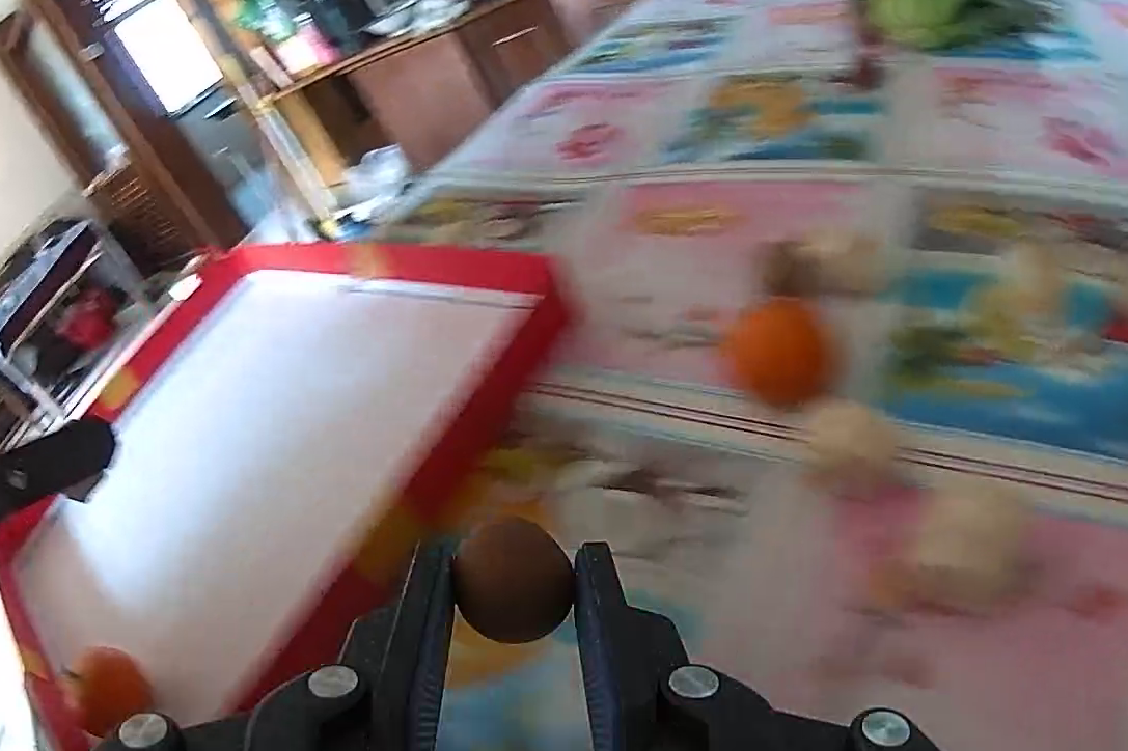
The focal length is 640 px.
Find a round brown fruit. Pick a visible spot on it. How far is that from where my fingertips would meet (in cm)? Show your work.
Where the fingertips would meet: pixel (518, 571), depth ≈ 12.9 cm
Round brown fruit: pixel (513, 593), depth ≈ 11.2 cm
Forward = object depth - fingertip depth = 11.2 - 12.9 = -1.7 cm
Right of the fingertips ≈ -0.1 cm
Down from the fingertips ≈ -0.1 cm
Straight-line distance = √(forward² + right² + down²) = √((-1.7)² + (-0.1)² + (-0.1)²) = 1.7 cm
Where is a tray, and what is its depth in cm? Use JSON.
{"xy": [417, 265], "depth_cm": 29.7}
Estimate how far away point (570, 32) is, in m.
1.339
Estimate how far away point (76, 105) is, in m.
3.345
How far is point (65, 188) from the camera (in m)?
3.786
